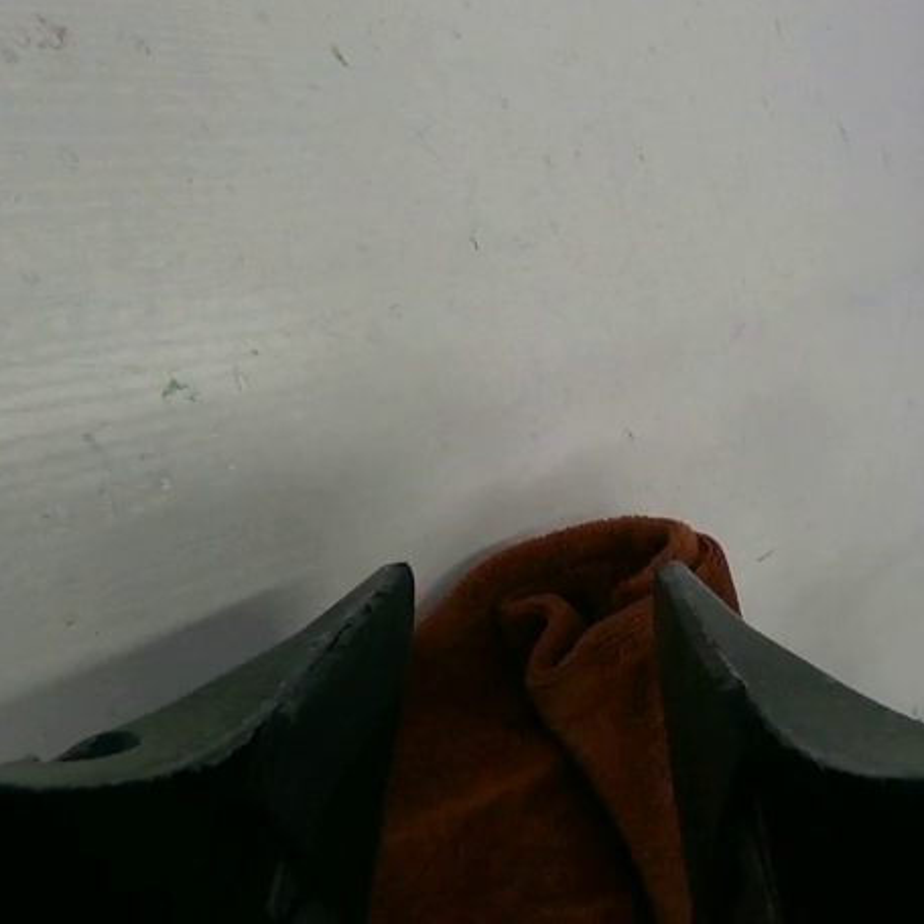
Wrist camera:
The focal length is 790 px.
[INFO] the brown cloth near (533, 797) lateral offset from the gripper axis: left 0.003 metres
